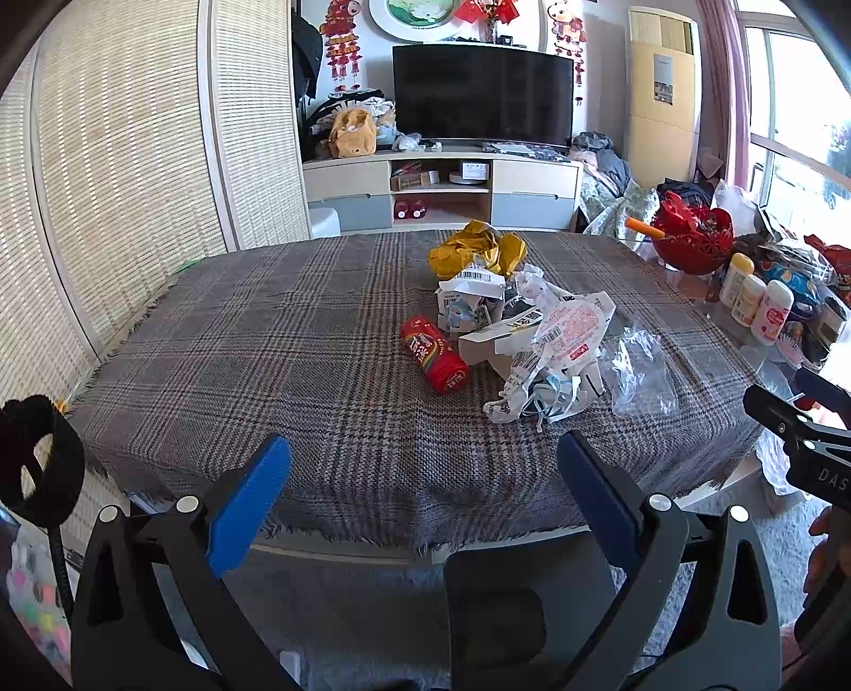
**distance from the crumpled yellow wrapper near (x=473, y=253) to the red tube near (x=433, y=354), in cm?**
15.7 cm

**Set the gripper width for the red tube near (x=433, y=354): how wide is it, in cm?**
3.4 cm

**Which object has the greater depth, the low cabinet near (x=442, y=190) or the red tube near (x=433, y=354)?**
the low cabinet

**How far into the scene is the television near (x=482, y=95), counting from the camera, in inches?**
58.0 in

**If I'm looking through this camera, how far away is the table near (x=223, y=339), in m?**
0.374 m

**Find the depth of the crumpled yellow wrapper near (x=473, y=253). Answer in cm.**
38.7 cm

